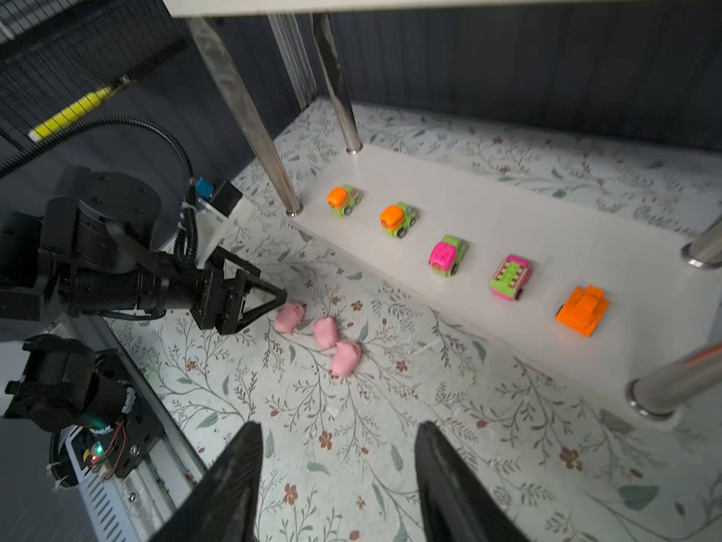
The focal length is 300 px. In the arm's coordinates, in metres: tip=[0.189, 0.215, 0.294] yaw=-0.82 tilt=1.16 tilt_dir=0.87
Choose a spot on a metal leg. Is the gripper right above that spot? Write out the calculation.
Metal leg: pixel (203, 27)
Where the gripper would land: (412, 496)
Gap right in the image ≈ -0.123 m
Gap up in the image ≈ 0.337 m
Image right, in the arm's axes = (cos(yaw), sin(yaw)) = (cos(-0.82), sin(-0.82)) = (0.682, -0.731)
Image up, in the arm's axes = (-sin(yaw), cos(yaw)) = (0.731, 0.682)
Move = gap right * image right + gap up * image up = -0.123 * (0.682, -0.731) + 0.337 * (0.731, 0.682) = (0.162, 0.320) m
New position = tip + move = (0.189, 0.215) + (0.162, 0.320) = (0.351, 0.535) m
Length of the move = sqrt(0.162^2 + 0.320^2) = 0.359 m
Lined up (within 0.02 m)? 0.359 >= 0.02, so no
